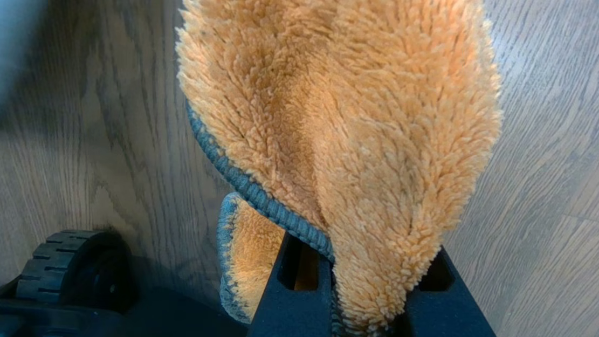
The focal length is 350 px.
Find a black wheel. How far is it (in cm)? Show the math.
Position in the image: (76, 272)
Edge pixels: (28, 261), (130, 273)
Size in the image = sqrt((130 - 28)^2 + (273 - 261)^2) = 103 px
Actual size: about 13.5 cm
Depth = focal length * actual size / size in the image = 350 * 13.5 / 103 = 45.9 cm
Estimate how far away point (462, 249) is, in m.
0.501
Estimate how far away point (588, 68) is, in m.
0.394
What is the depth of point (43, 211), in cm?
49.3
